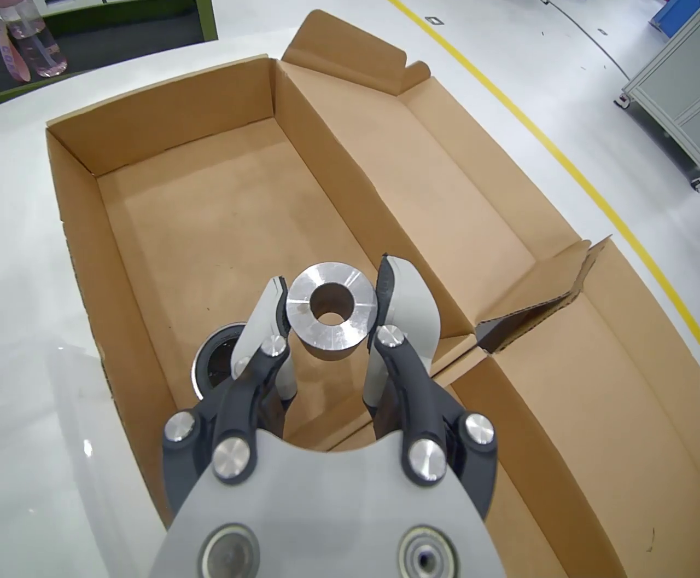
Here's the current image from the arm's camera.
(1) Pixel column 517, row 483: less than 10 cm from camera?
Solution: No.
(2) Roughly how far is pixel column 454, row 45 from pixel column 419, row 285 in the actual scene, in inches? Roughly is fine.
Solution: 92 in.
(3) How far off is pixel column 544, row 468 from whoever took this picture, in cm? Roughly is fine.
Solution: 17 cm.
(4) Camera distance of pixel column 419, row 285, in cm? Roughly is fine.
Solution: 11 cm.
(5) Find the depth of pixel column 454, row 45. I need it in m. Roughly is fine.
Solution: 1.64 m.
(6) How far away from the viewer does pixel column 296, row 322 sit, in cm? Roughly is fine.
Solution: 11 cm.
